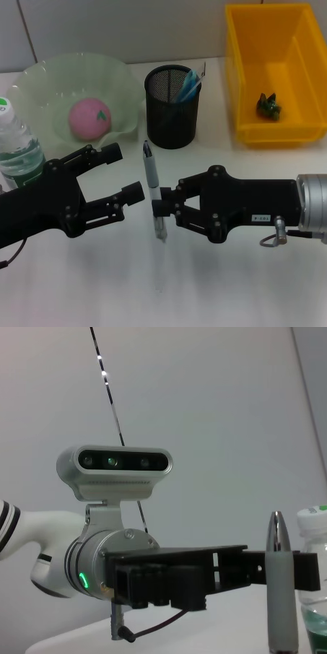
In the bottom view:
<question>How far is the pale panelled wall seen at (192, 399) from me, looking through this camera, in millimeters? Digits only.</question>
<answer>793</answer>
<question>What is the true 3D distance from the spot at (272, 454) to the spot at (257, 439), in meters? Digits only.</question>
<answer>0.041</answer>
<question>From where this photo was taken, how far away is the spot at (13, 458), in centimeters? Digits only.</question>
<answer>74.1</answer>
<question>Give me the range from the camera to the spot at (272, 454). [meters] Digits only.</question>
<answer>0.818</answer>
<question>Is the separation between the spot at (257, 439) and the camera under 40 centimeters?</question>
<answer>nope</answer>
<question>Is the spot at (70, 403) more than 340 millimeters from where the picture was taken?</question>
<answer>yep</answer>
